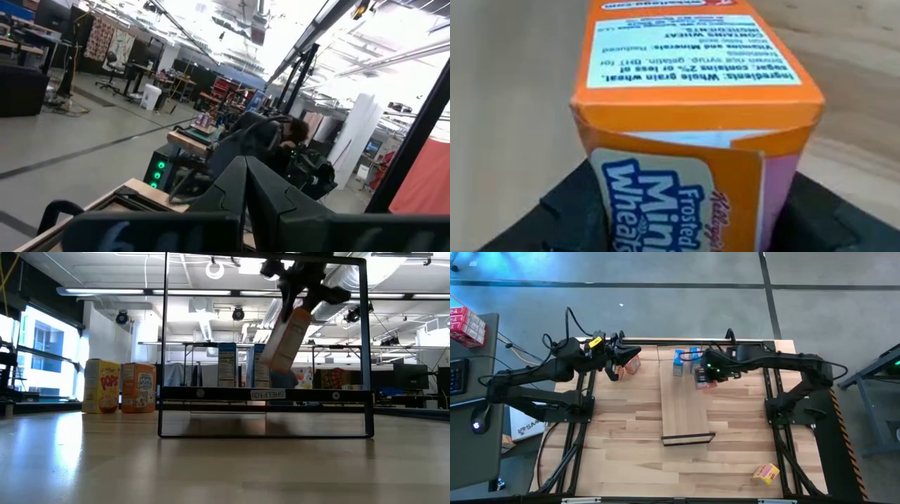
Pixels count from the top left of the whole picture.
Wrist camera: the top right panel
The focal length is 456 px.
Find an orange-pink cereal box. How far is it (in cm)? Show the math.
Location: (693, 101)
Edges: (585, 149), (804, 149)
Size in the image = 804 - 585 = 219 px
Real size ≈ 3.2 cm
Distance from the camera = focal length * real size / size in the image = 456 * 3.2 / 219 = 6.7 cm
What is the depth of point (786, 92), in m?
0.07
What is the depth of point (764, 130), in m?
0.06
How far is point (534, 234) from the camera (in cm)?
6.4
